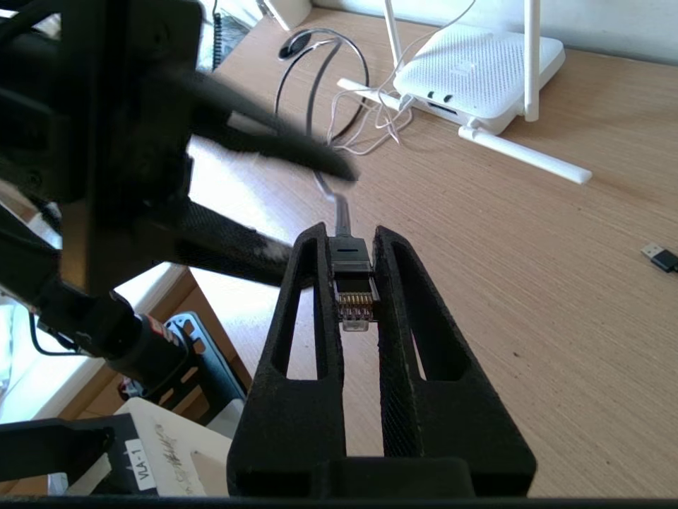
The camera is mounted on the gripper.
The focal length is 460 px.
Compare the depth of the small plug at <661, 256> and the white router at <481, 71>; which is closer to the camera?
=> The small plug
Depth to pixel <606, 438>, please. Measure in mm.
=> 356mm
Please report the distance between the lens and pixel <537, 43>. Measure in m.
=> 0.466m
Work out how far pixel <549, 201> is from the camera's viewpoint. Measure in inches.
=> 18.9in
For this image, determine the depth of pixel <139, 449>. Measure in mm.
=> 287mm
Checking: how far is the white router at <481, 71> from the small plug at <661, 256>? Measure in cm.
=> 30.4cm
